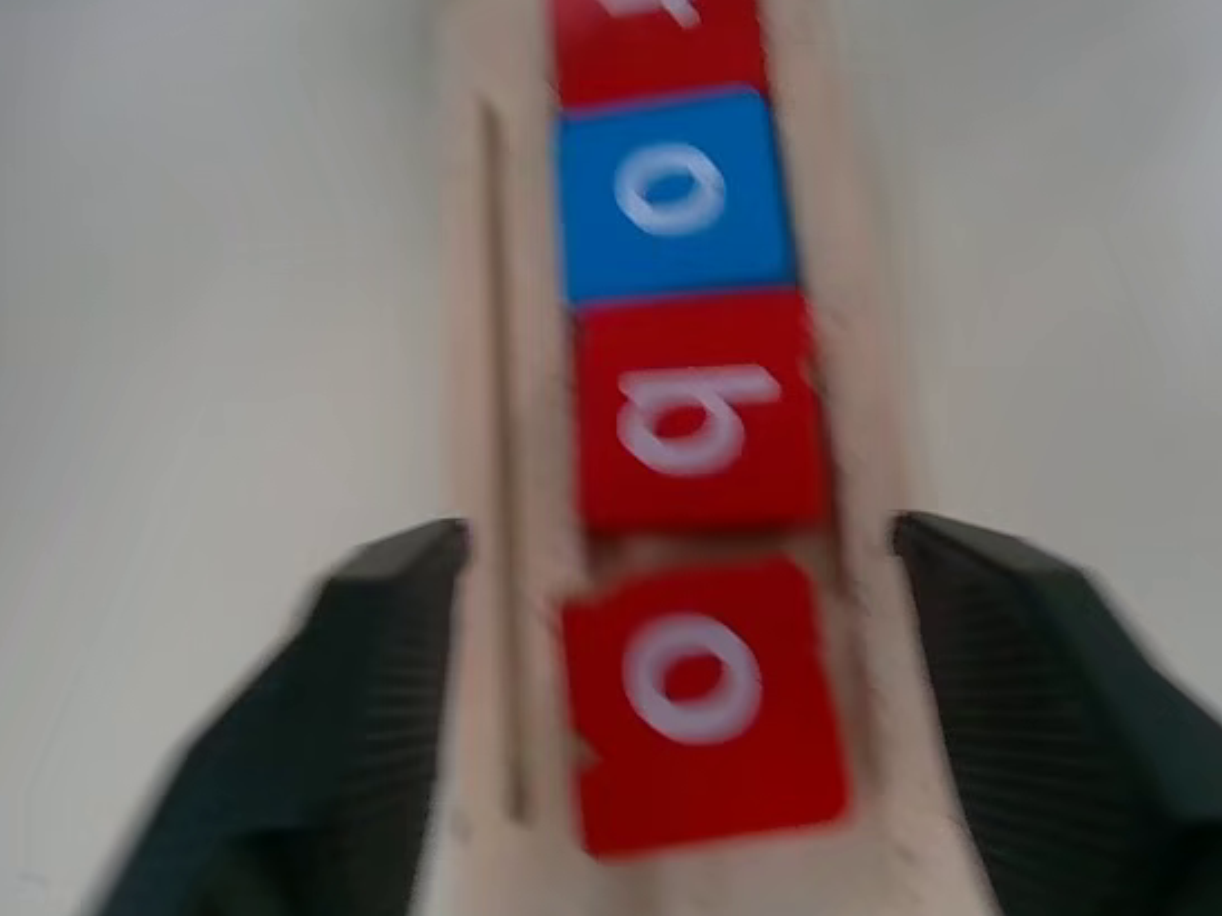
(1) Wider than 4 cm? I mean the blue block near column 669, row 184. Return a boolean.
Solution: false
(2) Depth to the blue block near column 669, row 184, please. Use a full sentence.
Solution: The blue block near column 669, row 184 lies at roughly 0.115 m from the camera.
